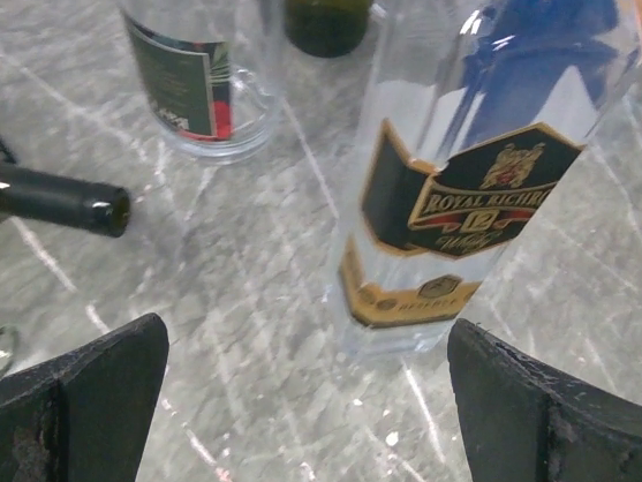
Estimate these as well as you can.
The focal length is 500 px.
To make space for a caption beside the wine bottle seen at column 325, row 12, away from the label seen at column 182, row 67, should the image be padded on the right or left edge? Right
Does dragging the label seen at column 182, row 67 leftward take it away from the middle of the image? Yes
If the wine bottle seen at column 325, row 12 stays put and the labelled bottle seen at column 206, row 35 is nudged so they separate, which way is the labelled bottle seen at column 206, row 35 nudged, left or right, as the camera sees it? Left
